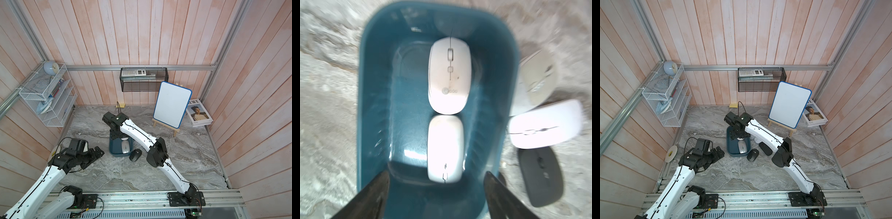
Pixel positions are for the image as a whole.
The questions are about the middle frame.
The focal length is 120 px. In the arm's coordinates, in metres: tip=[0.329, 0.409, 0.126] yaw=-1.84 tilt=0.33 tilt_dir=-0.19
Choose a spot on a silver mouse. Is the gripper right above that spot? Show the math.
Silver mouse: at (445, 147)
Where the gripper would land: (438, 136)
Offset right in the image ≈ 0.009 m
Offset up in the image ≈ -0.017 m
Image right, in the arm's axes = (cos(yaw), sin(yaw)) = (cos(-1.84), sin(-1.84)) = (-0.266, -0.964)
Image up, in the arm's axes = (-sin(yaw), cos(yaw)) = (0.964, -0.266)
Move = offset right × image right + offset up × image up = 0.009 × (-0.266, -0.964) + (-0.017) × (0.964, -0.266) = (-0.019, -0.004) m
Target = tip + move = (0.329, 0.409) + (-0.019, -0.004) = (0.310, 0.405) m
Length of the move = √((-0.019)² + (-0.004)²) = 0.019 m
Lined up (within 0.02 m)? 0.019 < 0.02, so yes
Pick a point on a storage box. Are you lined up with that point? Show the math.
Storage box: at (369, 94)
Where the gripper would land: (438, 136)
Offset right in the image ≈ -0.083 m
Offset up in the image ≈ 0.058 m
Image right, in the arm's axes = (cos(yaw), sin(yaw)) = (cos(-1.84), sin(-1.84)) = (-0.266, -0.964)
Image up, in the arm's axes = (-sin(yaw), cos(yaw)) = (0.964, -0.266)
Move = offset right × image right + offset up × image up = -0.083 × (-0.266, -0.964) + 0.058 × (0.964, -0.266) = (0.078, 0.065) m
Target = tip + move = (0.329, 0.409) + (0.078, 0.065) = (0.407, 0.474) m
Length of the move = √(0.078² + 0.065²) = 0.102 m
Lined up (within 0.02 m)? 0.102 ≥ 0.02, so no
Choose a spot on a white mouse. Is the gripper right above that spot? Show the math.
White mouse: at (450, 76)
Where the gripper would land: (438, 136)
Offset right in the image ≈ 0.014 m
Offset up in the image ≈ 0.081 m
Image right, in the arm's axes = (cos(yaw), sin(yaw)) = (cos(-1.84), sin(-1.84)) = (-0.266, -0.964)
Image up, in the arm's axes = (-sin(yaw), cos(yaw)) = (0.964, -0.266)
Move = offset right × image right + offset up × image up = 0.014 × (-0.266, -0.964) + 0.081 × (0.964, -0.266) = (0.074, -0.035) m
Target = tip + move = (0.329, 0.409) + (0.074, -0.035) = (0.403, 0.374) m
Length of the move = √(0.074² + (-0.035)²) = 0.082 m
Lined up (within 0.02 m)? 0.082 ≥ 0.02, so no
